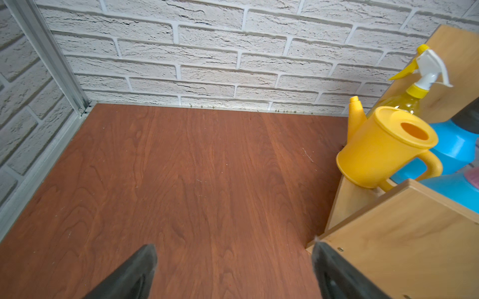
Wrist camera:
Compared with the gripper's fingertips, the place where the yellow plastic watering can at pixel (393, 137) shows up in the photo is higher.
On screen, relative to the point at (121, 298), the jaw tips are higher.
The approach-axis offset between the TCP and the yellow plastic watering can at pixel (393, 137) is 18.2 centimetres.
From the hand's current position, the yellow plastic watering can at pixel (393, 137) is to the right.
